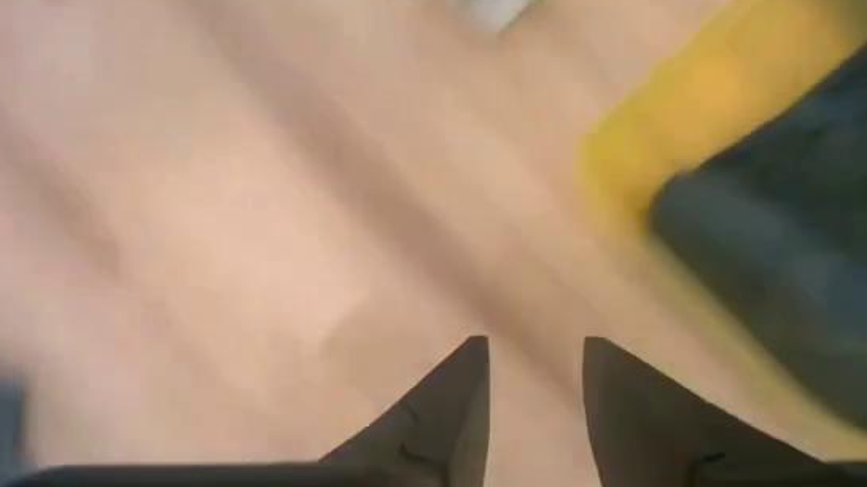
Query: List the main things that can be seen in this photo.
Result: gripper fingers, yellow and dark object, light brown surface
Query: Is the point at (703, 109) beyond where the jaws end up after a 10 inches advance along their pointing direction?
Result: no
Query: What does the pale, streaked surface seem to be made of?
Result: It seems to be made of wood or something with a wood-like finish.
Query: For the fingers to point straight at the point at (703, 109), how much horizontal and vertical travel is needed in inches? Roughly is fine. Leave out the unit. Positive means left and down.
Result: [-4, -2]
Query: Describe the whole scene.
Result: A blurry view looks onto a light brown surface with darker diagonal streaks. A yellow and dark object is on the right, and two dark gripper fingers reach in from the bottom. Small parts of other things show at the top and left edges.
